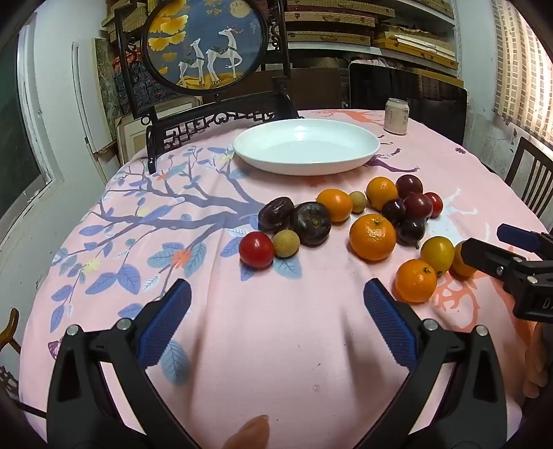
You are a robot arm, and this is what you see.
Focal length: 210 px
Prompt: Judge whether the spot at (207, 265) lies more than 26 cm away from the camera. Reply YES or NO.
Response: NO.

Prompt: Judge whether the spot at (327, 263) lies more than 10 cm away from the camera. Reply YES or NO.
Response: YES.

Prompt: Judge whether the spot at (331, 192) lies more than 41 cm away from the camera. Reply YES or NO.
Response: NO.

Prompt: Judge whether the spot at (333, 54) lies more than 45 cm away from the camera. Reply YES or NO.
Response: YES.

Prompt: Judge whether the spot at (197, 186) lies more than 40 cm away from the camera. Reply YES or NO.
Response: NO.

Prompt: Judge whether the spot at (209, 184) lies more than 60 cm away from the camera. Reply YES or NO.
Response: NO.

